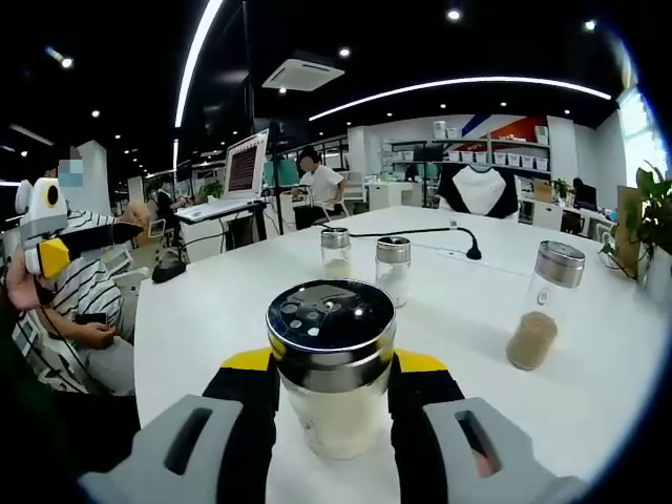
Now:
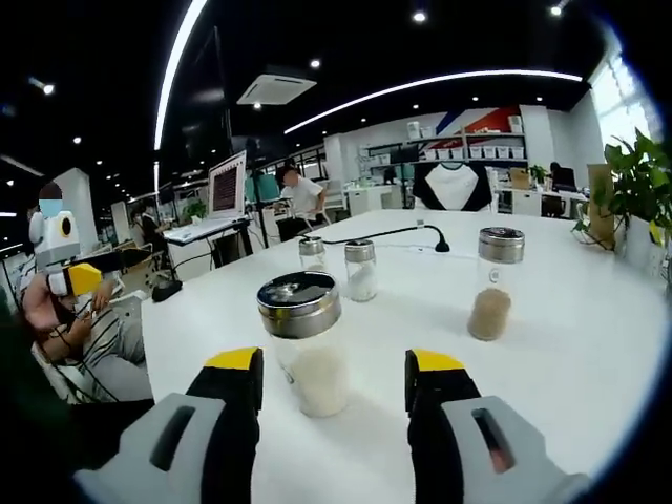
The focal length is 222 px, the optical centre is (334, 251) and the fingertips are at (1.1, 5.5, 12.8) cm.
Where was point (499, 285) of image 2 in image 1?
[545, 308]
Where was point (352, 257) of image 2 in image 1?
[384, 257]
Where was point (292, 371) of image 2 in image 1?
[308, 416]
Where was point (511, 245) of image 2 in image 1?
[573, 266]
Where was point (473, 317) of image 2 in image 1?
[514, 341]
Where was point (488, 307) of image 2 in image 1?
[534, 332]
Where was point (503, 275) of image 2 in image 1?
[552, 298]
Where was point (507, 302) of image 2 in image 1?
[553, 329]
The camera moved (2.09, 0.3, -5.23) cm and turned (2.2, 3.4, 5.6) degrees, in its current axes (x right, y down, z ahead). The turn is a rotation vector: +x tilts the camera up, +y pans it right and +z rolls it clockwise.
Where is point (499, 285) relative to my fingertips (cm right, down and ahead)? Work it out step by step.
In image 1: (545, 308)
Lens distortion: too large to triangulate
Estimated depth: about 17.8 cm
Right of the camera: about 16.9 cm
Down from the camera: about 3.5 cm
Offset = (right, down, depth) - fingertips = (16.9, 3.5, 17.8) - (1.1, 5.5, 12.8) = (15.8, -2.0, 5.0) cm
Is that point where the fingertips would close? no
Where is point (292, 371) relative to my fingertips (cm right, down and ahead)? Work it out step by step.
In image 1: (308, 416)
Lens distortion: too large to triangulate
Estimated depth: about 13.4 cm
Right of the camera: about -2.9 cm
Down from the camera: about 8.2 cm
Offset = (right, down, depth) - fingertips = (-2.9, 8.2, 13.4) - (1.1, 5.5, 12.8) = (-4.0, 2.7, 0.6) cm
Is that point where the fingertips would close? no
